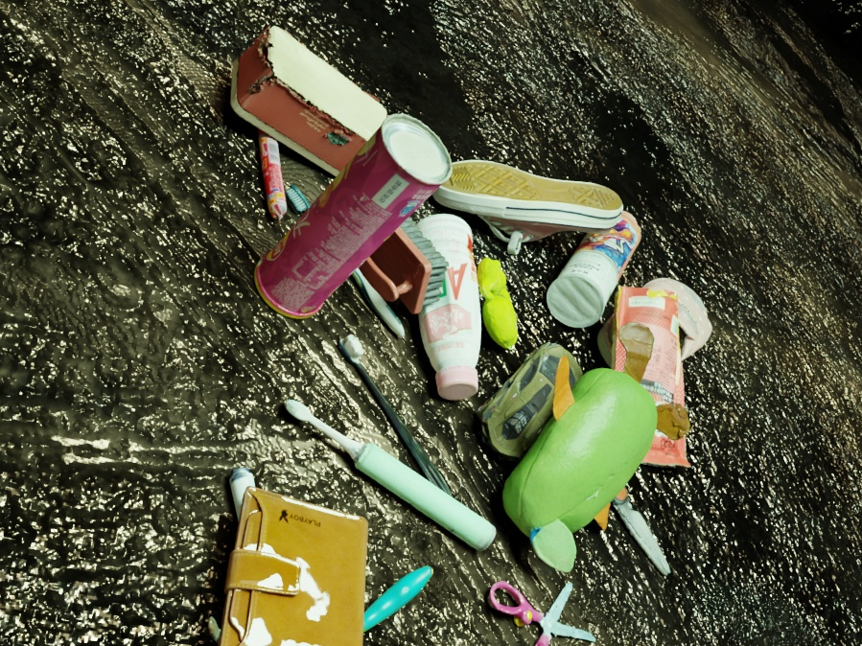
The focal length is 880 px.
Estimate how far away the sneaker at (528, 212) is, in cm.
107.4
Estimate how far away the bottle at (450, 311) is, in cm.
90.6
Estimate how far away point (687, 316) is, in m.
1.146
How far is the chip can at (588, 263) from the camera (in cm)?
113.1
